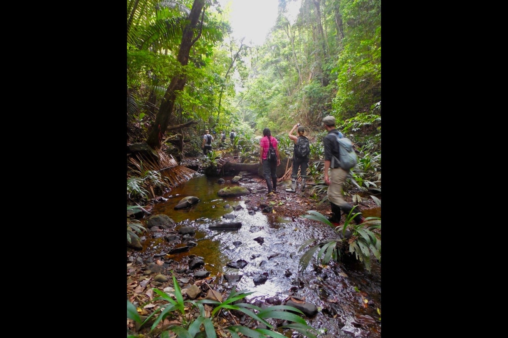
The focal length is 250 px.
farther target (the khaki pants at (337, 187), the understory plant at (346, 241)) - the khaki pants
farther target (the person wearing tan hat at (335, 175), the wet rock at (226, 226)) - the wet rock
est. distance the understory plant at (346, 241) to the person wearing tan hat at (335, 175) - 1.02m
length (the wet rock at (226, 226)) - 0.58m
